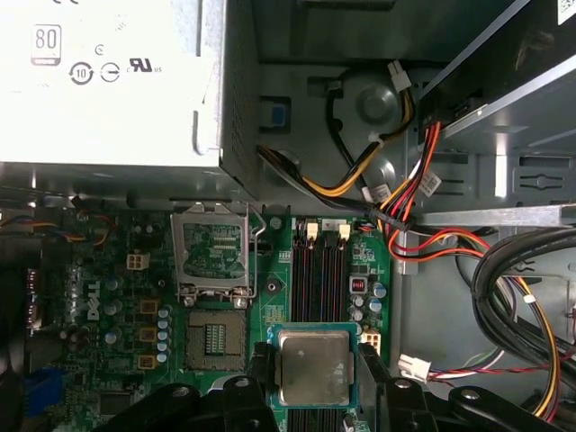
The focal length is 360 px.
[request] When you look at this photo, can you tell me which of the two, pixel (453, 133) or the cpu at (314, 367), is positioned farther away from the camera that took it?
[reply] pixel (453, 133)
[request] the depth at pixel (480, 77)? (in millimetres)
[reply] 169
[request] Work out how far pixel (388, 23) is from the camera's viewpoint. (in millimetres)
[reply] 191
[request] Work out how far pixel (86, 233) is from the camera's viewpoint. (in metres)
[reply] 0.240
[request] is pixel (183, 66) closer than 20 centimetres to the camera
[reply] Yes
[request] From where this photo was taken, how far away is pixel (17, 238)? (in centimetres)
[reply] 20.8
